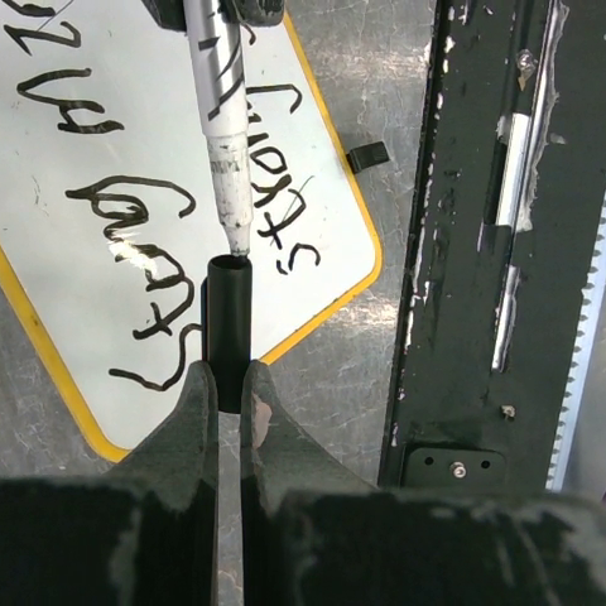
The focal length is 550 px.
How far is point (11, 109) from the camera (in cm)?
20.7
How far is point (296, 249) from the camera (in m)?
0.291
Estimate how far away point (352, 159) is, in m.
0.313
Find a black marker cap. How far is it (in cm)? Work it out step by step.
Pixel: (229, 322)
Edge pixels: (203, 333), (250, 334)
Size in pixels = √((250 − 203)² + (334 − 333)²) = 47 px
Actual size ≈ 1.1 cm
Depth = focal length × actual size ÷ size in pixels = 550 × 1.1 ÷ 47 = 12.9 cm
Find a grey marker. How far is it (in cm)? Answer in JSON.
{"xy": [217, 114], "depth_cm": 10.9}
